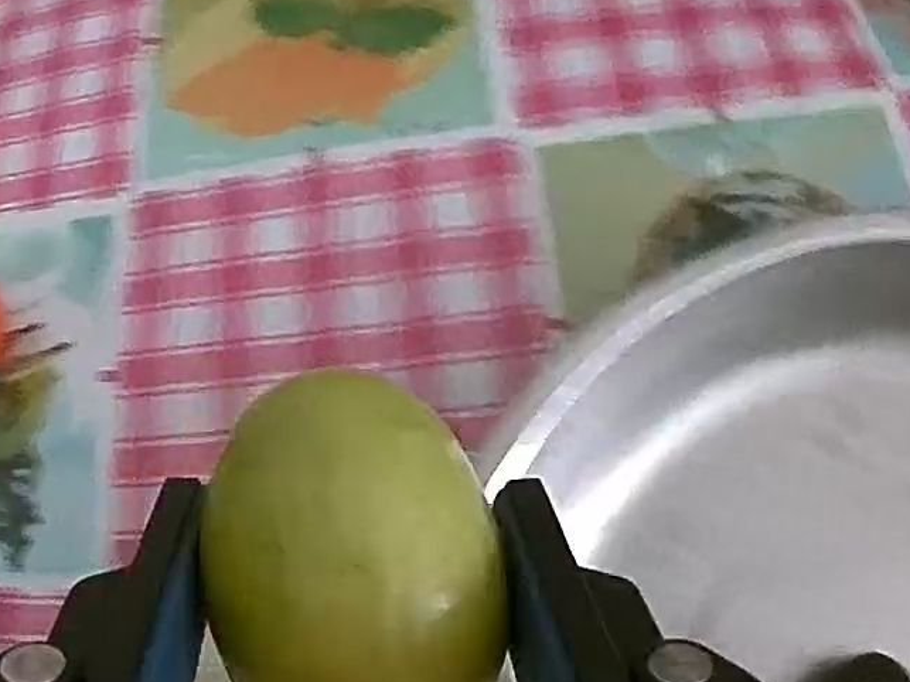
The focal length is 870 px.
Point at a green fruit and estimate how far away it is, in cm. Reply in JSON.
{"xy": [351, 576], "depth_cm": 9.5}
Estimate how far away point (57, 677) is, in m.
0.076
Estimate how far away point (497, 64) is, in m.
0.265
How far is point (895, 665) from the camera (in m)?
0.153
